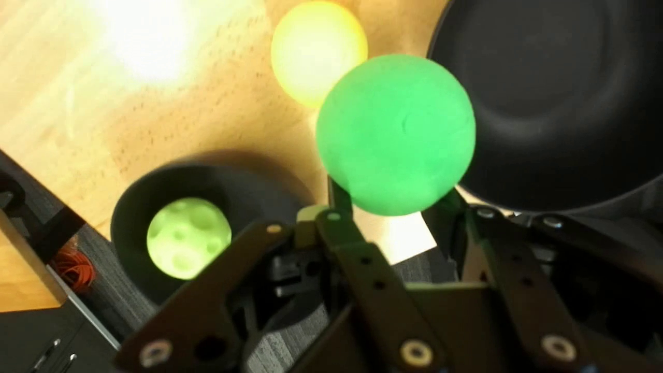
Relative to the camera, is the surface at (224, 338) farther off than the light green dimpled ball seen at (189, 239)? no
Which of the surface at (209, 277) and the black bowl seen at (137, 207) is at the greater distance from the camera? the black bowl seen at (137, 207)
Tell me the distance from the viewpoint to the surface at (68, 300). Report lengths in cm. roughly 150.0 cm
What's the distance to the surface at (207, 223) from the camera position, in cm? roughly 29.3 cm
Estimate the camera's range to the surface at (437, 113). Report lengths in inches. roughly 5.1 in
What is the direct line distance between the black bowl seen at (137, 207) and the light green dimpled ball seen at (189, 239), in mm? roughly 44 mm
